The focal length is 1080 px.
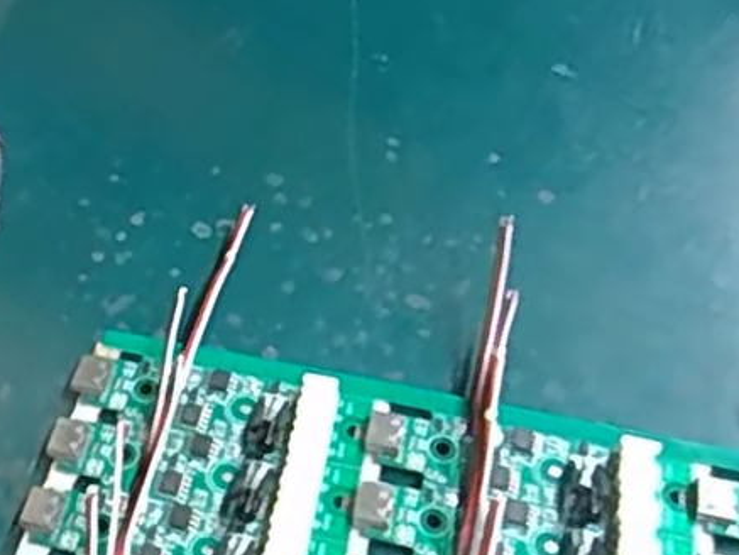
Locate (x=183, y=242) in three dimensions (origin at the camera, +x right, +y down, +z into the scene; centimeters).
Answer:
(-4.5, -0.8, 25.7)

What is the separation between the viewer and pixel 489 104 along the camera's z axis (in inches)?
11.41

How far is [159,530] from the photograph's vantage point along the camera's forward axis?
0.692ft

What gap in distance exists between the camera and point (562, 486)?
221 mm

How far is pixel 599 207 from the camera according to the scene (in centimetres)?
27.2

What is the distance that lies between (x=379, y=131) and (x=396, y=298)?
0.171 feet

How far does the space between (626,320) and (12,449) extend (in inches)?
5.40

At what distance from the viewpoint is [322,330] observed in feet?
0.802

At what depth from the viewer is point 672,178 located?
280 mm

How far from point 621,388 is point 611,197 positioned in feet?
0.180

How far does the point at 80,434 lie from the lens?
0.221 meters

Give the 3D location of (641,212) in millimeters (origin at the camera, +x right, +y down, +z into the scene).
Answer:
(64, -16, 272)

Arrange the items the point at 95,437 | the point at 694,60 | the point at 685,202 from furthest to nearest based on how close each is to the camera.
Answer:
1. the point at 694,60
2. the point at 685,202
3. the point at 95,437

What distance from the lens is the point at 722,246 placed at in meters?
0.266

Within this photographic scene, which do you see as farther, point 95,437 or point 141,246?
point 141,246

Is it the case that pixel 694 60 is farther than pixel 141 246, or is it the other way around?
pixel 694 60

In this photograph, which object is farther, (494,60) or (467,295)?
(494,60)

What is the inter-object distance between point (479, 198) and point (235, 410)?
0.274ft

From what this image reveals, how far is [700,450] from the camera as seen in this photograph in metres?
0.230

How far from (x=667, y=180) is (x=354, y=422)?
106 mm

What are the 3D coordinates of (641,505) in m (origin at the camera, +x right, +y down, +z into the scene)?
(0.050, 0.043, 0.217)

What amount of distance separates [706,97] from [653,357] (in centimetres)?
8.5

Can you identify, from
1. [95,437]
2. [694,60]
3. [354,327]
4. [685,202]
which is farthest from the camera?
[694,60]
